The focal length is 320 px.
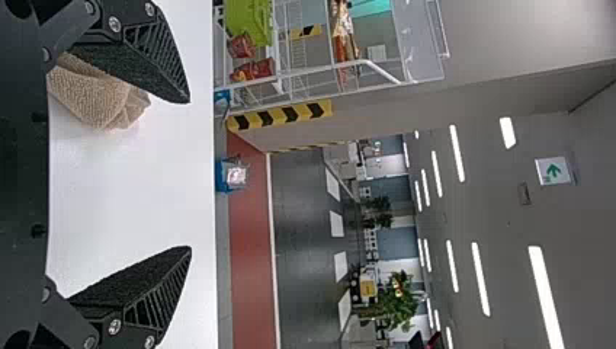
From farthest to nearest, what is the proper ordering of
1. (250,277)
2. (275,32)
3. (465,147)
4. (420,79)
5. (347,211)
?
(347,211)
(465,147)
(250,277)
(275,32)
(420,79)

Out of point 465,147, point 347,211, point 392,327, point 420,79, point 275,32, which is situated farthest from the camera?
point 347,211

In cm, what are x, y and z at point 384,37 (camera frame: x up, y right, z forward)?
(97.6, 51.2, 225.2)

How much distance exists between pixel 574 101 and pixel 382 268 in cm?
768.2

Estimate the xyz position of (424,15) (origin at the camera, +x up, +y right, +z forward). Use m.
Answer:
(0.870, 0.618, 1.726)

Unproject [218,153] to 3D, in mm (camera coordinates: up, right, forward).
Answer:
(139, -662, 2217)

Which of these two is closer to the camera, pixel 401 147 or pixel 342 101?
pixel 342 101

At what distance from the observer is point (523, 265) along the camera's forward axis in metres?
3.90

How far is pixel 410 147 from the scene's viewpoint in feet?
29.85

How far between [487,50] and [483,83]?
0.23m

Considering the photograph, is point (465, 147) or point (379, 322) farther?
point (379, 322)

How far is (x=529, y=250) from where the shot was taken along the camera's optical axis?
3.61 meters

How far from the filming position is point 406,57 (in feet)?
5.50

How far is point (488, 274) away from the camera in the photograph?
16.953 ft

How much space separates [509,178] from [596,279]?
164.7cm

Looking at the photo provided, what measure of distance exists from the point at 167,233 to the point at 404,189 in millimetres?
9787

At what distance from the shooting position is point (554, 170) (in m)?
2.68

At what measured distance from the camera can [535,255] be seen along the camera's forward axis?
11.477 ft

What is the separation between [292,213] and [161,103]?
11.856 feet

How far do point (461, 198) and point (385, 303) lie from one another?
3574mm

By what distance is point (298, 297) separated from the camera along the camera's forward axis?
12.113 ft

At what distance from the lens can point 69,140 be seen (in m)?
0.26

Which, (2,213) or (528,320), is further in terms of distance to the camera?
(528,320)
